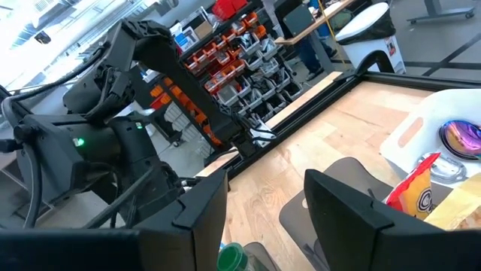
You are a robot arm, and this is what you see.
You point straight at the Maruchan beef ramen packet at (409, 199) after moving 13.0 cm right and 6.4 cm down.
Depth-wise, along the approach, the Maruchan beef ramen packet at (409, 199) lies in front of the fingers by 7.4 cm.
